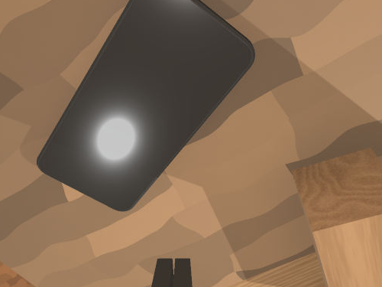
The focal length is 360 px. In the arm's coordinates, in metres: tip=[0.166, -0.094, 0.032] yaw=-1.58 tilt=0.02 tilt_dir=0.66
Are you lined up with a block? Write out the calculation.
Block: pixel (364, 248)
Going straight down, the gripper lands at: (185, 136)
Offset right in the image ≈ 0.104 m
Offset up in the image ≈ -0.044 m
Image right, in the arm's axes = (cos(yaw), sin(yaw)) = (cos(-1.58), sin(-1.58)) = (-0.009, -1.000)
Image up, in the arm's axes = (-sin(yaw), cos(yaw)) = (1.000, -0.009)
Move = offset right × image right + offset up × image up = 0.104 × (-0.009, -1.000) + (-0.044) × (1.000, -0.009) = (-0.045, -0.104) m
New position = tip + move = (0.166, -0.094) + (-0.045, -0.104) = (0.121, -0.198) m
Distance to move = √((-0.045)² + (-0.104)²) = 0.113 m
Lined up (within 0.02 m)? 0.113 ≥ 0.02, so no
